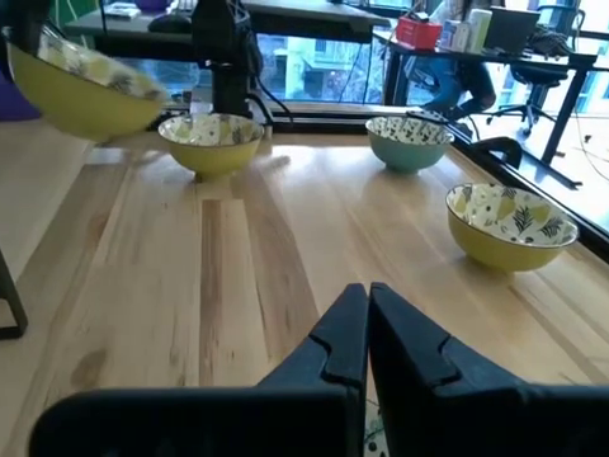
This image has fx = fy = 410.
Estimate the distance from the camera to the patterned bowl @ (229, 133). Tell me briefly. Around 0.541 meters.
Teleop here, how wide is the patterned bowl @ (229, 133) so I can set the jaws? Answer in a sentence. That'd be about 0.097 meters.
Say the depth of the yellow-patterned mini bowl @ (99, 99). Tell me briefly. Looks like 0.317 meters.
